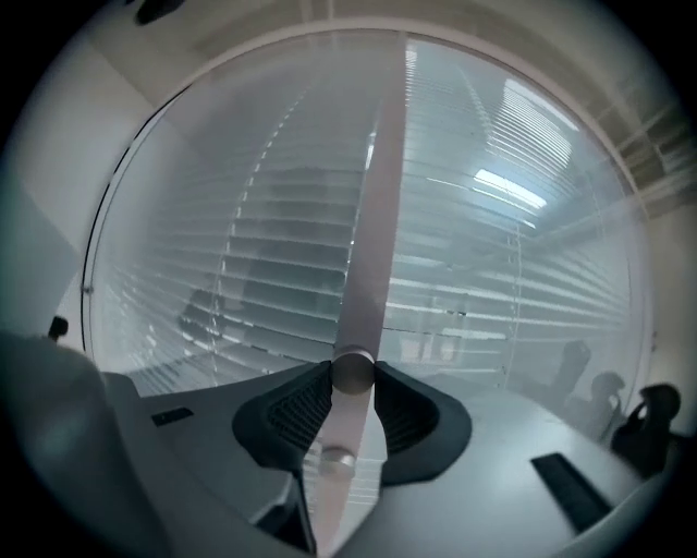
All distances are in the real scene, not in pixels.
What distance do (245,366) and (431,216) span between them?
28.9 cm

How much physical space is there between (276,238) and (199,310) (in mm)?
152

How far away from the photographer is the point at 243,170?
0.194 metres

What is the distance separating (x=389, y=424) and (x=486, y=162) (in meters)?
0.342

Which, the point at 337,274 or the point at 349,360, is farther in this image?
the point at 337,274

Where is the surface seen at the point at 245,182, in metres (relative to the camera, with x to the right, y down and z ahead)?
(-0.152, -0.138, 0.191)

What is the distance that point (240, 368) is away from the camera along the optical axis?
16.8 cm

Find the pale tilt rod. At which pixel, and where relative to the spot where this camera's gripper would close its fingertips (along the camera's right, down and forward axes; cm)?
[369, 241], offset (2.1, -8.2, 1.7)

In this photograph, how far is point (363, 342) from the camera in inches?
4.51

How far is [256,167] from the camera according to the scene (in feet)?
0.631

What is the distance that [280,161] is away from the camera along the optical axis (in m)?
0.190

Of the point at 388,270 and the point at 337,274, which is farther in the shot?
the point at 337,274

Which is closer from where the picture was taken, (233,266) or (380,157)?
(380,157)

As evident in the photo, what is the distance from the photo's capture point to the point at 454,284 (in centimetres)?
16.5

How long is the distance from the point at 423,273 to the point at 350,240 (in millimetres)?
86

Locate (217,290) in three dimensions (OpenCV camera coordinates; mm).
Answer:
(-176, 15, 179)

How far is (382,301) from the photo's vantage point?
0.386 feet

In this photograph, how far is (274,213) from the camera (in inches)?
7.18
